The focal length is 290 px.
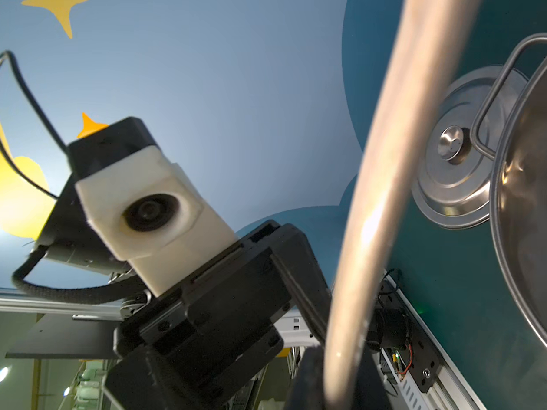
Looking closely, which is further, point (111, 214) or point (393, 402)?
point (393, 402)

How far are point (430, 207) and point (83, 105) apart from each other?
0.662 metres

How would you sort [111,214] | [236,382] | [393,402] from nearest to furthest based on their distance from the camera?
[111,214] < [236,382] < [393,402]

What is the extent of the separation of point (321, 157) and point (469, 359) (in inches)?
19.40

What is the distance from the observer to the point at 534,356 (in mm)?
291

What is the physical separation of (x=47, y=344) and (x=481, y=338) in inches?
36.43

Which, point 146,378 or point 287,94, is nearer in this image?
point 146,378

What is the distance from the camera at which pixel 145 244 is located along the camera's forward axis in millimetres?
130

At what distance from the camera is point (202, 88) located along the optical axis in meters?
0.624

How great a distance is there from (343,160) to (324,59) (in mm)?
226

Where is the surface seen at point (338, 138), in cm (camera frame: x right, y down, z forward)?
(16.4, -15.4, 70.1)

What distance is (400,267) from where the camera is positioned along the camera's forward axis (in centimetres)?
55.0

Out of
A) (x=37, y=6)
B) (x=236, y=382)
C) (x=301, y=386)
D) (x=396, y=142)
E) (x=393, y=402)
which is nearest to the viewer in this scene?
(x=396, y=142)

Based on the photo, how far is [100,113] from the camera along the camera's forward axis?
623 millimetres

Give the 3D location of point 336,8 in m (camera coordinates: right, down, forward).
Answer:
(0.133, -0.382, 0.586)

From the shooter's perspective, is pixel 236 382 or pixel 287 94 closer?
pixel 236 382

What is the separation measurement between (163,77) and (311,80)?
0.294 m

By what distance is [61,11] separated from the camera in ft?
1.798

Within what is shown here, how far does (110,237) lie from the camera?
11.8 centimetres

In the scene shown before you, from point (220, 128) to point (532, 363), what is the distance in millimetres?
642

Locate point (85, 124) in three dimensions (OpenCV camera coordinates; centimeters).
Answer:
(-34.6, -14.3, 62.9)

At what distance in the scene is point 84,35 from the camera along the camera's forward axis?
22.29 inches

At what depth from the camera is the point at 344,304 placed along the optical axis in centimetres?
6.3
